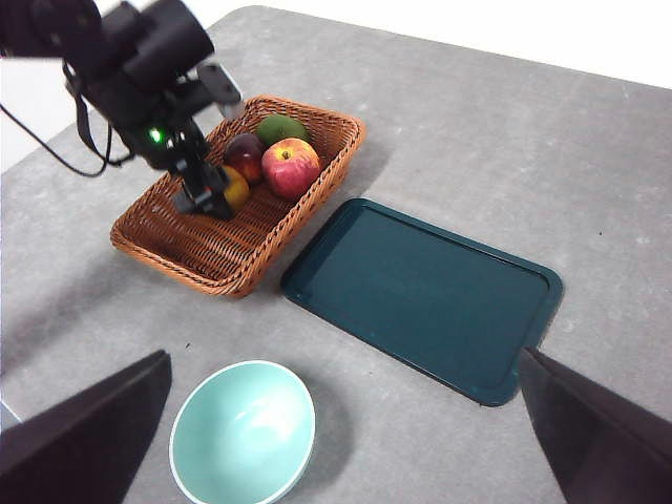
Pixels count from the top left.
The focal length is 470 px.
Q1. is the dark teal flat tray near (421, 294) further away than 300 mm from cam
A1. yes

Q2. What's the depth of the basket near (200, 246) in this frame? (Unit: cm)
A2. 58

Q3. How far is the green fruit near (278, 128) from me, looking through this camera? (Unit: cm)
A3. 60

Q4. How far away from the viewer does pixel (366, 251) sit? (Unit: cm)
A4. 54

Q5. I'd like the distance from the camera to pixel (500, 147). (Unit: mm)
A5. 619

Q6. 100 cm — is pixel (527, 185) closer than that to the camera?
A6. yes

